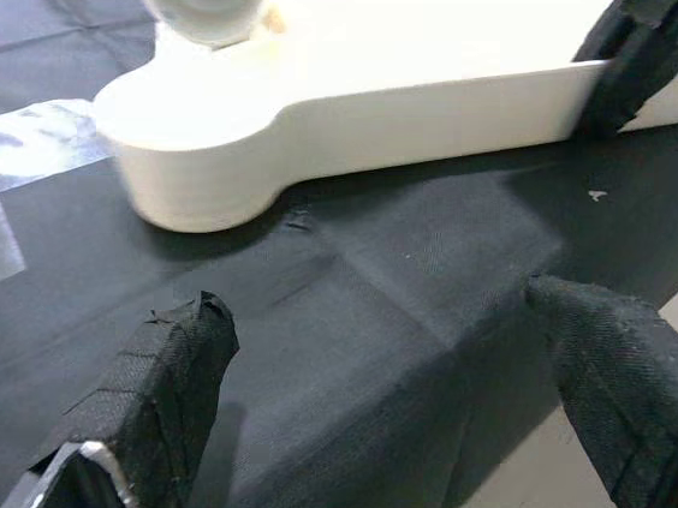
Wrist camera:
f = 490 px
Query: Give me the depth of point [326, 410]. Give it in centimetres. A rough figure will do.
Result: 14
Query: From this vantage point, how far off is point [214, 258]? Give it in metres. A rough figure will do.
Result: 0.17
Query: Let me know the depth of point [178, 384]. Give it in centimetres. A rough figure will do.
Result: 8
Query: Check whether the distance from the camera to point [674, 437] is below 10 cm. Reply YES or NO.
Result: YES.
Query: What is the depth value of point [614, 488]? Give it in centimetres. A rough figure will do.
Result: 7
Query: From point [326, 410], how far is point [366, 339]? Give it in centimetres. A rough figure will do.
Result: 3
